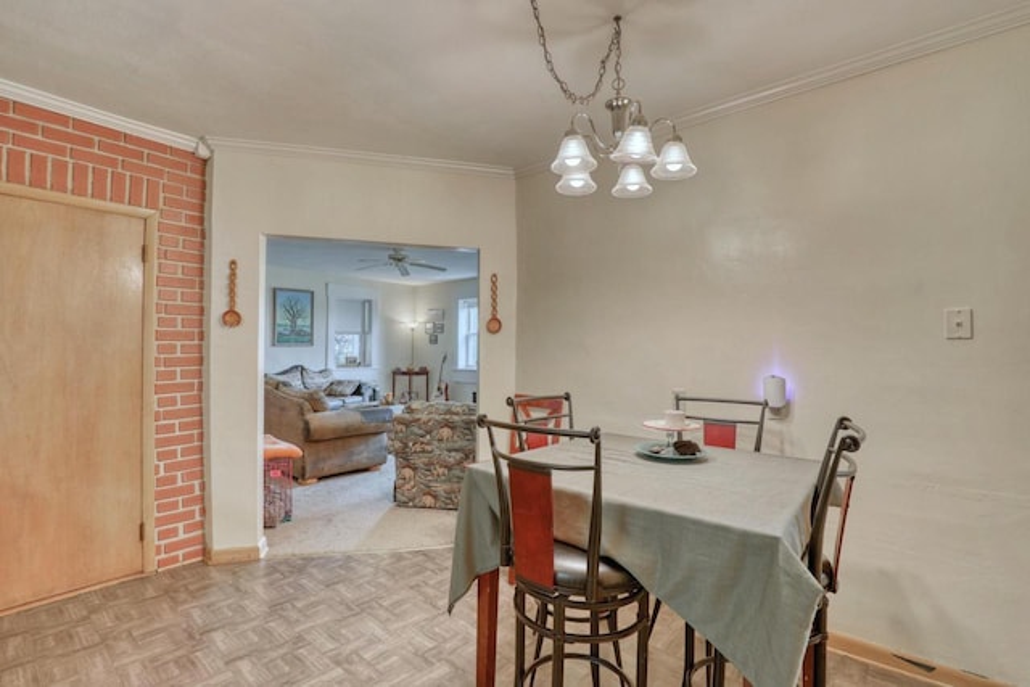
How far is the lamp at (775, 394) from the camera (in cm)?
231.6
